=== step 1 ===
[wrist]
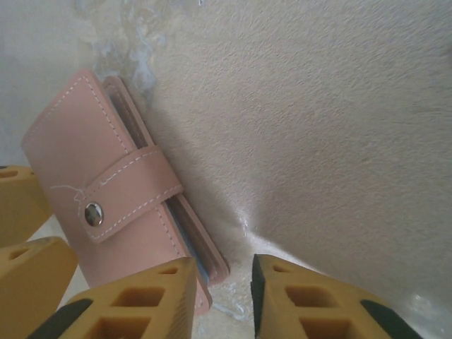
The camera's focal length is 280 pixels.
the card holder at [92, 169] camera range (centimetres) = 11.5
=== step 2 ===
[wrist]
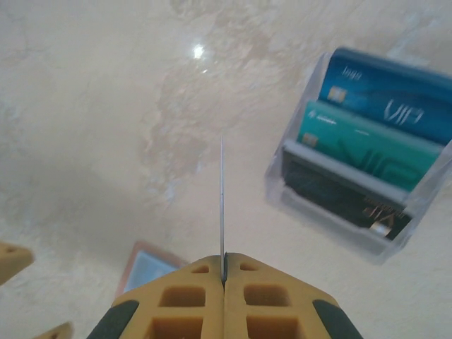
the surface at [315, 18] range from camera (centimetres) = 27.2
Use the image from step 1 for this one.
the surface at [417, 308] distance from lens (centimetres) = 8.3
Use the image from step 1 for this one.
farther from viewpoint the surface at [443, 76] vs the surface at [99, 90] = surface at [99, 90]
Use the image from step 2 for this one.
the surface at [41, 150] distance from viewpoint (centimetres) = 38.7
